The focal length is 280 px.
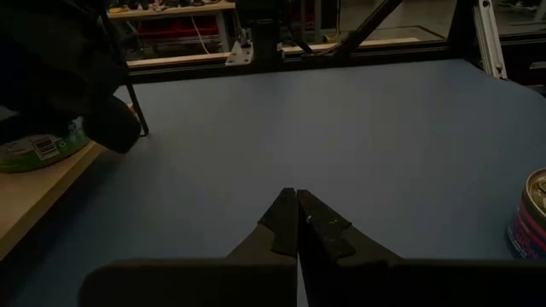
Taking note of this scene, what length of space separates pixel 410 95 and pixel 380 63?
0.146m

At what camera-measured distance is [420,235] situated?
0.678ft

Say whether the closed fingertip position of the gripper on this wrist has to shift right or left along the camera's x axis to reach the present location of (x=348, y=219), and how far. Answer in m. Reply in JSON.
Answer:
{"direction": "right", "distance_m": 0.050}

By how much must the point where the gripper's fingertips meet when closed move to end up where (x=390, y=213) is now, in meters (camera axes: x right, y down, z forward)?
(0.085, 0.028, 0.116)

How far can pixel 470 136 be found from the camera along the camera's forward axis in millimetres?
306

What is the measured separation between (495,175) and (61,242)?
0.385m

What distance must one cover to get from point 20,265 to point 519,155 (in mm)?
454

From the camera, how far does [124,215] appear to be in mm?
248

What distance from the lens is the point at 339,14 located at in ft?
12.119

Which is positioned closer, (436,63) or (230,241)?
(230,241)

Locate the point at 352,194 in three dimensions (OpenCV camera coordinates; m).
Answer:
(0.070, 0.034, 0.248)

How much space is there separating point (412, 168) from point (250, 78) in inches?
13.41

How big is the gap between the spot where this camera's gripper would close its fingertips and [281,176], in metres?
0.166

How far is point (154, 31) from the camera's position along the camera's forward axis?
129.63 inches

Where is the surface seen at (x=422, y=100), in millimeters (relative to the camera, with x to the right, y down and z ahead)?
(207, -79, 385)

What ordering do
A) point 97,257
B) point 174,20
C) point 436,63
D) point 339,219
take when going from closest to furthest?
point 339,219 < point 97,257 < point 436,63 < point 174,20

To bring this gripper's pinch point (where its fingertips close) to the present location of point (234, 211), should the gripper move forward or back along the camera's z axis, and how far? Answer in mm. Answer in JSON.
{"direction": "forward", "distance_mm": 132}

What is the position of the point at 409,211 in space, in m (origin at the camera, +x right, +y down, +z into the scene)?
(0.111, 0.046, 0.226)

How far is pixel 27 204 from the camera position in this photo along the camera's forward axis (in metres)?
0.204

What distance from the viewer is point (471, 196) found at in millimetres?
234

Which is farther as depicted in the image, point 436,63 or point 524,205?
point 436,63

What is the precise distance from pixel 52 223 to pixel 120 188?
61mm

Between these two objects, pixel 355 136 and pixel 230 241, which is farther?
pixel 355 136

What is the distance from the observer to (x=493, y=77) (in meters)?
0.430

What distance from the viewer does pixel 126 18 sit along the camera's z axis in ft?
7.744

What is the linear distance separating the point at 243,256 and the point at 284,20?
0.521m

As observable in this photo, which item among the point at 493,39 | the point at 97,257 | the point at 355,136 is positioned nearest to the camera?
the point at 97,257
